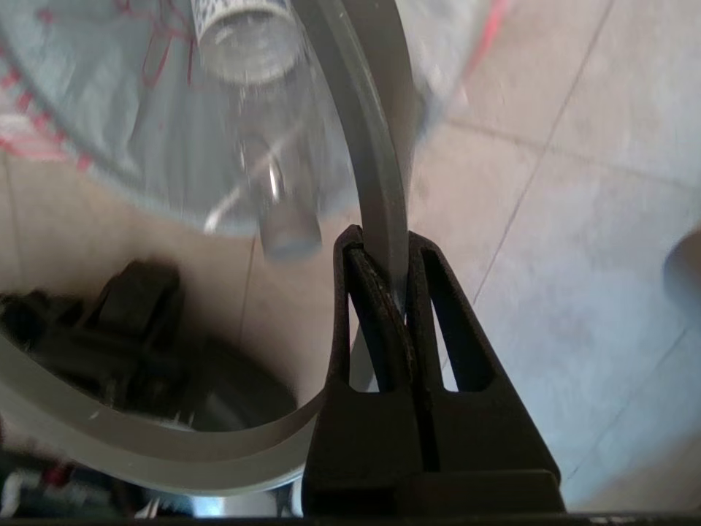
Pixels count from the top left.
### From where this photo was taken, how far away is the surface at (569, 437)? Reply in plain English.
About 76.3cm from the camera.

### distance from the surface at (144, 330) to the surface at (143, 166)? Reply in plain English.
roughly 28.2cm

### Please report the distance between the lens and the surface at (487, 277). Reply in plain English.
The surface at (487, 277) sits about 61.7cm away.

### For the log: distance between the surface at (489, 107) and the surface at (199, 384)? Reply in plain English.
The distance is about 42.6cm.

